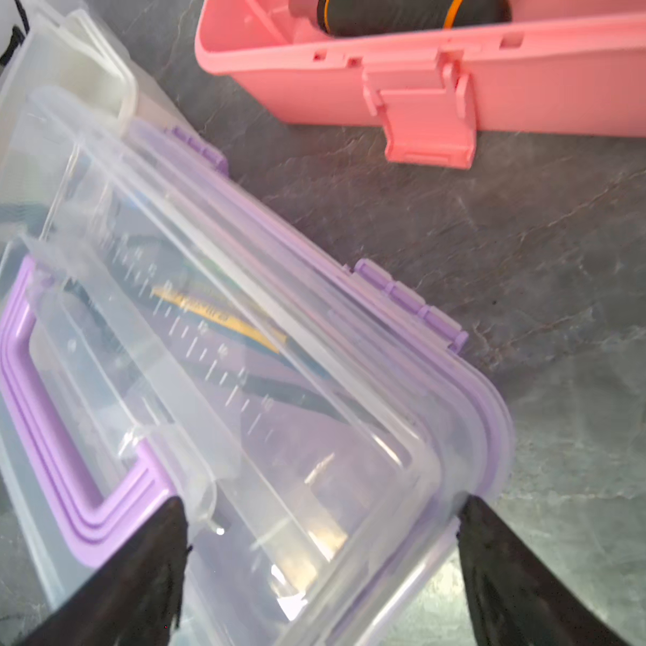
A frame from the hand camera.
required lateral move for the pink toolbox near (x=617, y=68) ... right
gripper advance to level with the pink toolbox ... 0.090 m
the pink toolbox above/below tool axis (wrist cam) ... 0.104 m up
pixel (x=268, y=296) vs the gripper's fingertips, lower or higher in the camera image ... higher
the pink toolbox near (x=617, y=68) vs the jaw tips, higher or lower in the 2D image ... higher
